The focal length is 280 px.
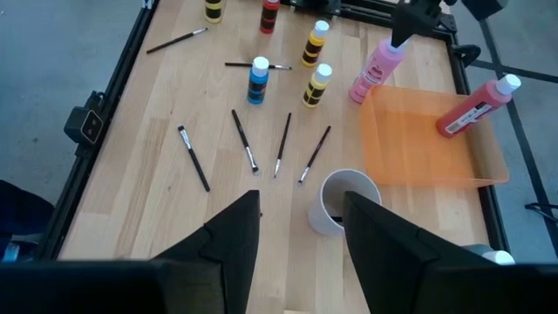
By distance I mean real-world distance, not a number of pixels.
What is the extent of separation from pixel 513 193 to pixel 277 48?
1.764m

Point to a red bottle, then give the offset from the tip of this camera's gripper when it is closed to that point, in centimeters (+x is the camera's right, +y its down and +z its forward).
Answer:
(475, 105), offset (35.5, -11.1, 41.0)

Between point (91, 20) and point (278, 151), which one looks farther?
point (91, 20)

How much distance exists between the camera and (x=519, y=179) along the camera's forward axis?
5.513 feet

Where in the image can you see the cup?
(342,201)

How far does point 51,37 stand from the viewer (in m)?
1.519

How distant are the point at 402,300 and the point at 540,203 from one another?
6.961 feet

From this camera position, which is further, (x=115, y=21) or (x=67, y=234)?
(x=115, y=21)

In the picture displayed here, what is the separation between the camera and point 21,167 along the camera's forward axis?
122.6 centimetres

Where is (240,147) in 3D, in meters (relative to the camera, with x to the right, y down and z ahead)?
(-0.068, -0.014, 0.517)

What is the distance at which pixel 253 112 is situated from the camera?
0.552 metres

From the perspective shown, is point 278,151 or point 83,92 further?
point 83,92

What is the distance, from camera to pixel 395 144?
0.580m

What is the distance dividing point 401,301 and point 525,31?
322.0 centimetres

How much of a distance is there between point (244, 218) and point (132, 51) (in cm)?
59.7

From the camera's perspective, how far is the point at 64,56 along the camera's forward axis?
4.875 ft

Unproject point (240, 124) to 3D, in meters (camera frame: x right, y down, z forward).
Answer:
(-0.070, -0.058, 0.530)

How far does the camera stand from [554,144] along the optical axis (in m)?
1.851

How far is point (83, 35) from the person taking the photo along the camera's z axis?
61.44 inches
